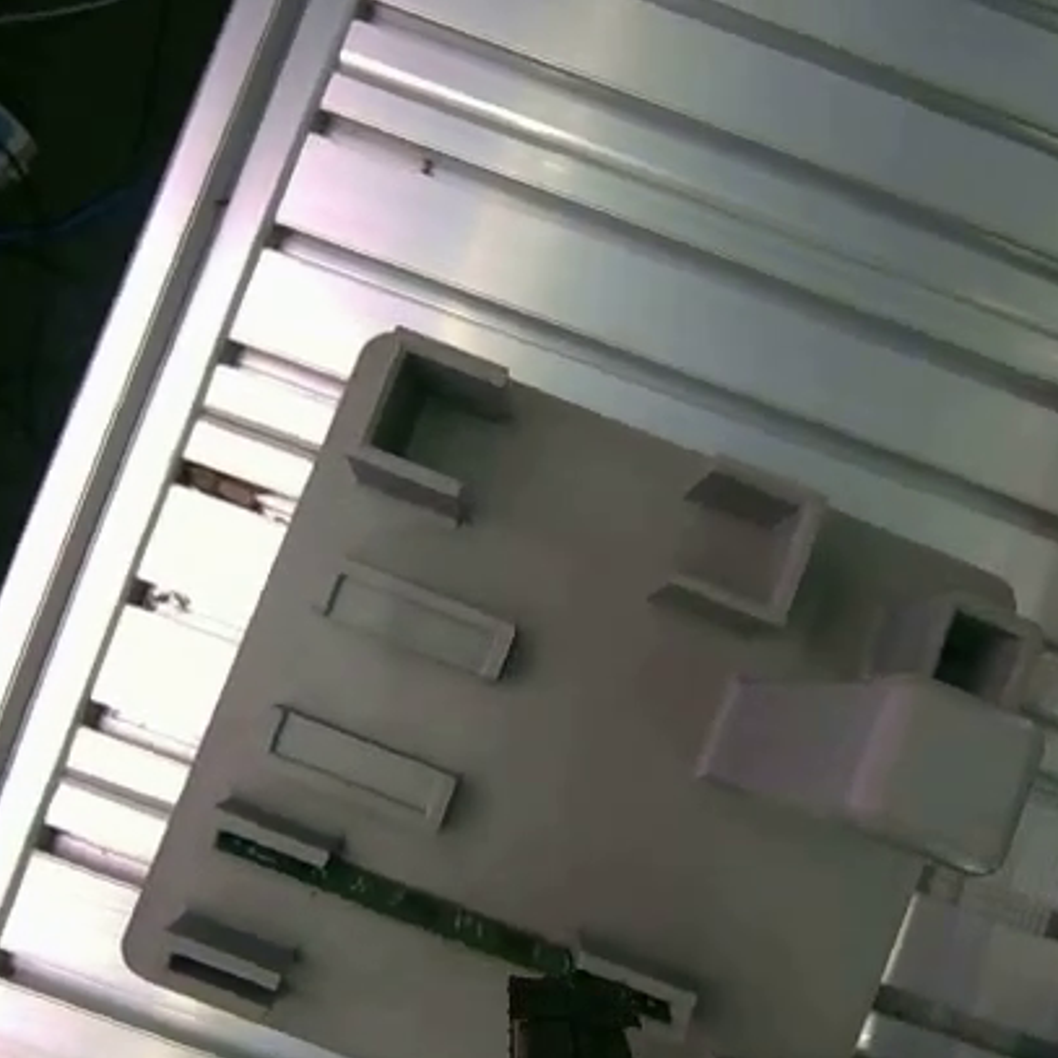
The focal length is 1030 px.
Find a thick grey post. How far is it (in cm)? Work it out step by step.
Location: (872, 757)
Edge pixels: (847, 823), (900, 673)
Apparent size = sqrt((900 - 847)^2 + (823 - 673)^2) = 159 px
Real size ≈ 2.7 cm
Depth = focal length * real size / apparent size = 1030 * 2.7 / 159 = 17.5 cm
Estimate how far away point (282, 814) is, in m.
0.305
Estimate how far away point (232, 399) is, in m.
0.319
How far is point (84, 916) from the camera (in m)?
0.311
